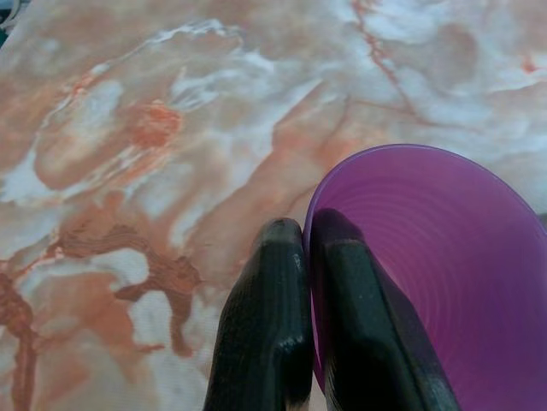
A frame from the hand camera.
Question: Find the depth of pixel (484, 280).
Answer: Approximately 11.6 centimeters.

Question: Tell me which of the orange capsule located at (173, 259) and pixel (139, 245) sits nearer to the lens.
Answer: Can't see any orange capsule.

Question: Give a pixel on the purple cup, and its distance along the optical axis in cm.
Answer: (436, 282), 13.1 centimeters

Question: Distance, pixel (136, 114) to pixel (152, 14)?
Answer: Approximately 12.4 centimeters.

